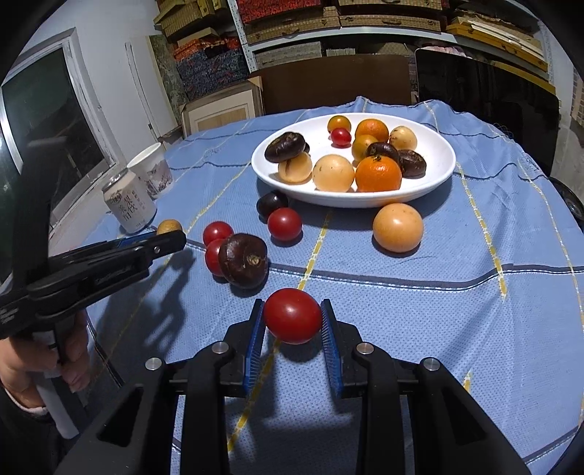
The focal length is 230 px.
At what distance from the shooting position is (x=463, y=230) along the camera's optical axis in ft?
0.544

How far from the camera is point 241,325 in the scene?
0.094 m

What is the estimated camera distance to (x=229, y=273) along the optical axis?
153mm

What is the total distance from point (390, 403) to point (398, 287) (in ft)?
0.370

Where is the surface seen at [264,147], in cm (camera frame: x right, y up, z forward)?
(-4.1, 14.4, 29.5)

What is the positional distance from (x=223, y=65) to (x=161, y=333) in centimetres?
159.3

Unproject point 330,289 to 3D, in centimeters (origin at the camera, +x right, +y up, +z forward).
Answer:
(2.7, -3.0, 16.1)

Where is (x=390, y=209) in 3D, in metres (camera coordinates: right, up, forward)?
(0.076, 0.031, 0.163)

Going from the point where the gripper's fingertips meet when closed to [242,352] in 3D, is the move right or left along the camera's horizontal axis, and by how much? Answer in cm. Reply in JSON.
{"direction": "left", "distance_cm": 2.0}

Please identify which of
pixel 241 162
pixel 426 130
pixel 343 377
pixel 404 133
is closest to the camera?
pixel 343 377

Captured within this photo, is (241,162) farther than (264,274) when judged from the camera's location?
Yes

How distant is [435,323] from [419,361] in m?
0.029

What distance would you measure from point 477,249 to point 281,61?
4.501 feet

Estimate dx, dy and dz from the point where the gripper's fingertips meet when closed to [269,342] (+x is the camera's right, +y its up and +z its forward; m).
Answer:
(-0.017, -0.027, 0.014)

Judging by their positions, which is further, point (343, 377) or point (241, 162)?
point (241, 162)

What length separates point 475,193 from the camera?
192mm

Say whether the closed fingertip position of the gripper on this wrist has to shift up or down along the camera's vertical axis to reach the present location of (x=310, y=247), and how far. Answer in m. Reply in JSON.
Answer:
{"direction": "up", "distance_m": 0.038}

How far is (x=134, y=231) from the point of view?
282 mm

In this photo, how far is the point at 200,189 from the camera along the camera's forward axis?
0.317 metres

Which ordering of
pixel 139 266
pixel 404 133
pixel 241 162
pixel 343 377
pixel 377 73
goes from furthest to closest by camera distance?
pixel 377 73 → pixel 241 162 → pixel 404 133 → pixel 139 266 → pixel 343 377

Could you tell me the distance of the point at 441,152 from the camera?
8.60 inches

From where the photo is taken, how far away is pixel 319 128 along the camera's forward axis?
33.4 centimetres

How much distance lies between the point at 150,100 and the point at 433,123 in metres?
1.613

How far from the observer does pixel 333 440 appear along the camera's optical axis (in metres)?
0.092

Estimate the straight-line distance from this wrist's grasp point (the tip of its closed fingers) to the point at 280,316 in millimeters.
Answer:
25

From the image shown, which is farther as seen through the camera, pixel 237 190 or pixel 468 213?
pixel 237 190

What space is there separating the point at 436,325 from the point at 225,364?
131 mm
